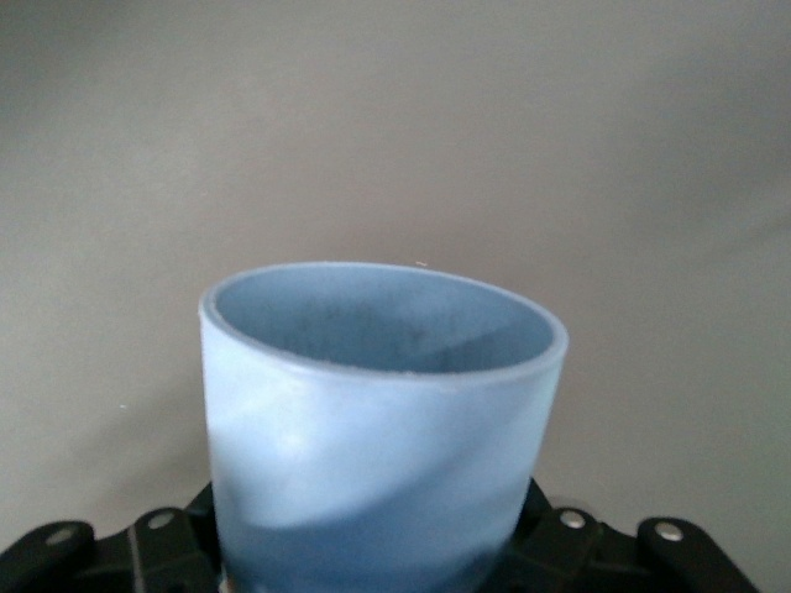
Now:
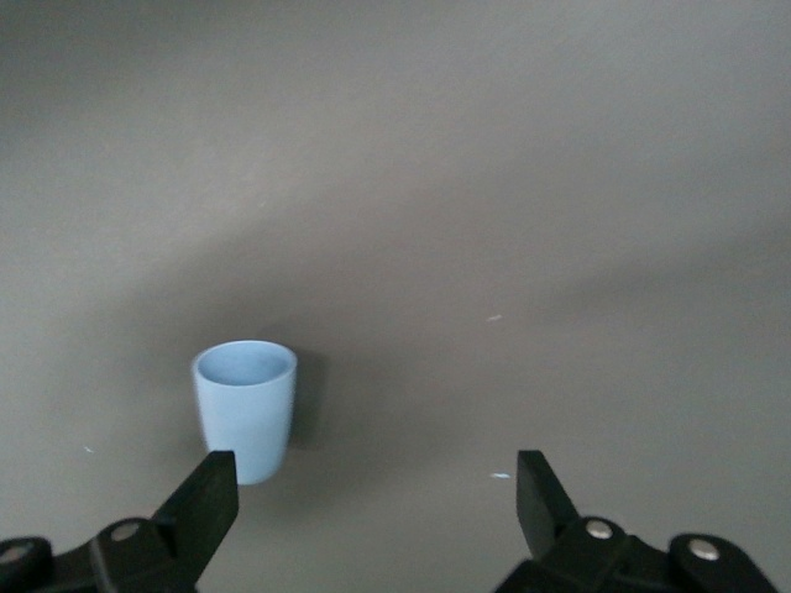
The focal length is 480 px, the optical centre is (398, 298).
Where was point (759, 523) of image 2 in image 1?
[675, 400]
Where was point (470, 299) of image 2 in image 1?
[400, 249]
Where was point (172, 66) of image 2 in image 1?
[94, 79]
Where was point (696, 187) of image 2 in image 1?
[586, 123]
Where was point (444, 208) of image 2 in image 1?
[361, 174]
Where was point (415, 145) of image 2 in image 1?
[324, 121]
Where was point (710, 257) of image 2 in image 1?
[607, 186]
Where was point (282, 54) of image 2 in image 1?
[186, 54]
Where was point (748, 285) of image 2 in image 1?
[645, 207]
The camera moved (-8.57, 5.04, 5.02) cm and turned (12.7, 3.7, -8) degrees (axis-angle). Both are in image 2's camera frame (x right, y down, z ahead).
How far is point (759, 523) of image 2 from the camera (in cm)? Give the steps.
Same point in image 1: (675, 400)
Lens distortion: small
With the camera's turn undone = (675, 400) rotated by (-12.7, -3.7, 8) degrees = (631, 551)
Disparity in x = 631 - 759 = -128 px
Pixels from centre = 631 - 398 = 233 px
Depth = (focal length * move right - pixels from centre * move ahead) / disparity = (480 * (-8.57) - 233 * 5.02) / (-128) = (-4113.6 - 1169.66) / (-128) = -5283.26 / (-128) = 41.3 cm
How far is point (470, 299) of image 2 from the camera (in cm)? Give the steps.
Same point in image 1: (400, 249)
Lens distortion: small
With the camera's turn undone = (400, 249) rotated by (-12.7, -3.7, 8) degrees = (368, 354)
Disparity in x = 368 - 470 = -102 px
Pixels from centre = 368 - 398 = -30 px
Depth = (focal length * move right - pixels from centre * move ahead) / disparity = (480 * (-8.57) - (-30) * 5.02) / (-102) = (-4113.6 - (-150.6)) / (-102) = -3963 / (-102) = 38.9 cm
